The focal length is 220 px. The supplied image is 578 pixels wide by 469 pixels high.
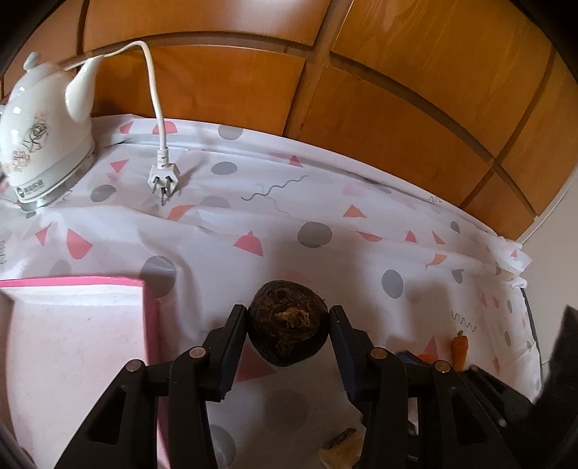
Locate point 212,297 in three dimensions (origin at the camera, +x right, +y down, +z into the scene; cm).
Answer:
(-5.2, 3.3, 14.9)

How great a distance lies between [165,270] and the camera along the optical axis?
14.1 cm

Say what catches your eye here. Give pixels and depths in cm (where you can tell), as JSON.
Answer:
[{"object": "pale yellowish-brown scrap", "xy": [340, 447]}, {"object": "wooden panelled wall", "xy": [361, 90], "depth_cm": 22.1}, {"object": "pink box", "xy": [75, 324]}, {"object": "white teapot-shaped kettle", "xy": [42, 136]}]

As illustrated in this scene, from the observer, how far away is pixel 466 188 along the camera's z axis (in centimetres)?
31.6

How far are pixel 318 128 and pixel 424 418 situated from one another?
12.54 inches

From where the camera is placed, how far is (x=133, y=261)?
13.4 cm

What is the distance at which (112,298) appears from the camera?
0.112 m

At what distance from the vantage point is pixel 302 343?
10.3 cm

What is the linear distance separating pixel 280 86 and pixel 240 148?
0.098 metres

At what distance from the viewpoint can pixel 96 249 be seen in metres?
0.126

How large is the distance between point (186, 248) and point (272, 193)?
4.32 inches

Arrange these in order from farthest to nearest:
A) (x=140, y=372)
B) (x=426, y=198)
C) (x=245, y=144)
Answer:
(x=426, y=198)
(x=245, y=144)
(x=140, y=372)

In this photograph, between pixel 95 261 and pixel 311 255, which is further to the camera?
pixel 311 255

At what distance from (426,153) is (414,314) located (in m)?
0.255

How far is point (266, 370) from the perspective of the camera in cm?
13.2

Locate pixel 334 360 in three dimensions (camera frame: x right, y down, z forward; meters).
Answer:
(0.036, 0.082, 0.149)

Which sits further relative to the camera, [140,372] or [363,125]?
[363,125]

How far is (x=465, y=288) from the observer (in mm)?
242
